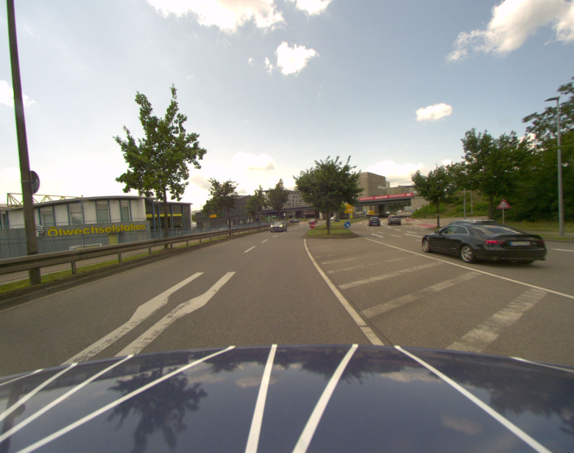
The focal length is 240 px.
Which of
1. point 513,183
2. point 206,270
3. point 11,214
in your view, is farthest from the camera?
point 11,214

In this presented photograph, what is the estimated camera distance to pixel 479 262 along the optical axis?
779cm

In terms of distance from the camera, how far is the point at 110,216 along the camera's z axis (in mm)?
25888

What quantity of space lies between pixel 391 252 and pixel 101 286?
1168 cm

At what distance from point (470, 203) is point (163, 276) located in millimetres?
73355

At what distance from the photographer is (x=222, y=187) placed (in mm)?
24596

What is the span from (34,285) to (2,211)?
29.0 metres

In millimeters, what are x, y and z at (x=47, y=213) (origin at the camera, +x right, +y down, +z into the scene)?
(-24331, -1342, 22937)

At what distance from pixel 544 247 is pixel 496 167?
1855 centimetres

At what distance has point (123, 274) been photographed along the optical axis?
7.79m

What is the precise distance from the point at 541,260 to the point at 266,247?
12290 mm

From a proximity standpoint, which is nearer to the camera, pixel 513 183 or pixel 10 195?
pixel 513 183

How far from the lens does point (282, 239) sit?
70.5 ft

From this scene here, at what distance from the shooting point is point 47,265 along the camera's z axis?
5.82 m

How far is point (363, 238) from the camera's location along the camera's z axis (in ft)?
66.7

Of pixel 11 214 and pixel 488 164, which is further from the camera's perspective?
pixel 11 214

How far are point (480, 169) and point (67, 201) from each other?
38596 millimetres

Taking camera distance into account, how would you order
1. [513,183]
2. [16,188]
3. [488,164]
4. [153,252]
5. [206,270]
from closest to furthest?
1. [16,188]
2. [206,270]
3. [153,252]
4. [513,183]
5. [488,164]

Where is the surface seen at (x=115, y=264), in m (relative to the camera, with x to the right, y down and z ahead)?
(-7.11, 1.58, 9.50)

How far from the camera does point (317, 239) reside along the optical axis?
20.7 metres

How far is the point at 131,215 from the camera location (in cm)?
2798

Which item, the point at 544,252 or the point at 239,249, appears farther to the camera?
the point at 239,249

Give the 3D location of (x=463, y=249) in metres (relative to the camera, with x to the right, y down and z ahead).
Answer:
(6.07, 0.80, 8.64)
